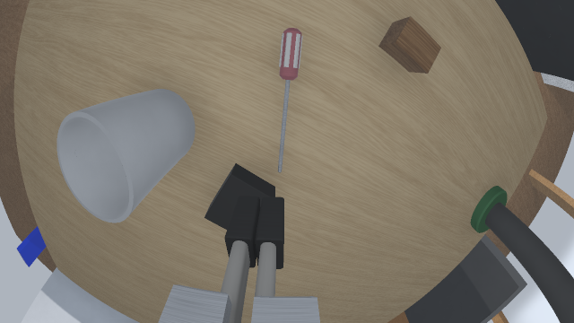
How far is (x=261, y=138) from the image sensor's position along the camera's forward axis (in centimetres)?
18.7

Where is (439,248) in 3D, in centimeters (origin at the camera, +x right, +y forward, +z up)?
(26.4, 27.5, -15.2)

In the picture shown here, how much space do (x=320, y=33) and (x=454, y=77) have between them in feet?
0.51

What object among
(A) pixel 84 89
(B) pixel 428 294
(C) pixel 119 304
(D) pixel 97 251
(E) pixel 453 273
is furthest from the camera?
(B) pixel 428 294

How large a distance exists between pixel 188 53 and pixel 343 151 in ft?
0.55

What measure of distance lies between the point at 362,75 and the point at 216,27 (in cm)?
13.3

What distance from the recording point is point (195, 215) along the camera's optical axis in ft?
0.72

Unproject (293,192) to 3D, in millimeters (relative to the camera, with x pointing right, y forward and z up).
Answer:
(7, 211, -31)

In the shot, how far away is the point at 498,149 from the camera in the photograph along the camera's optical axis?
203mm

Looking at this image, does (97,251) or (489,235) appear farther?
(489,235)

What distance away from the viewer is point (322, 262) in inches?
10.22

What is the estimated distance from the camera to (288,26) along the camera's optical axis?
0.15 metres

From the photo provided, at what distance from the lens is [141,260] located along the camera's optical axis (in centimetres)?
25.9

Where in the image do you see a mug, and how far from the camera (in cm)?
(138, 144), 9.7 cm

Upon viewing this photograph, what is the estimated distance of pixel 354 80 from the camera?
0.17 meters

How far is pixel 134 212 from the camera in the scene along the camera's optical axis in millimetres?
218

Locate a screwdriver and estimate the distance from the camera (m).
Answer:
[288,74], 0.151 m

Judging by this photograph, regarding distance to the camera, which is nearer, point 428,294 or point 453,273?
point 453,273

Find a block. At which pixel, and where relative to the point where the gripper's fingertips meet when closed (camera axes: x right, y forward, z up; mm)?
(234, 188), offset (-34, 82, 0)

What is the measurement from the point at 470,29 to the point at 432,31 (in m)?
0.07
